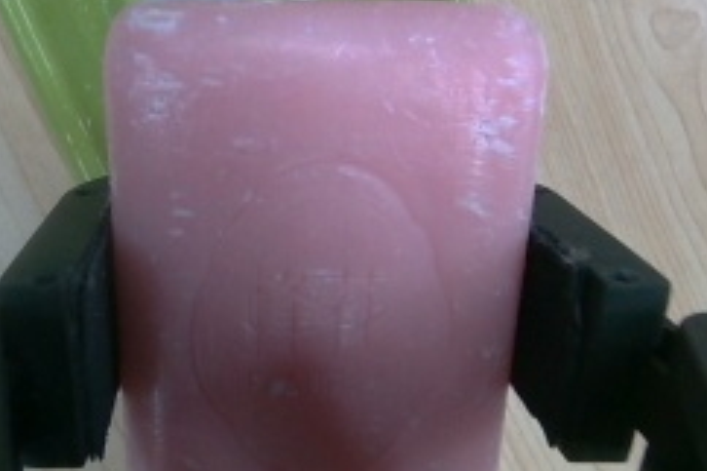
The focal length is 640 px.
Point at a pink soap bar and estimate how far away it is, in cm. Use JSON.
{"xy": [325, 121], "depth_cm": 6.9}
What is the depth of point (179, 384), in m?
0.078
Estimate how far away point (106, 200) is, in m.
0.090
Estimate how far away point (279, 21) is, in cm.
7.0
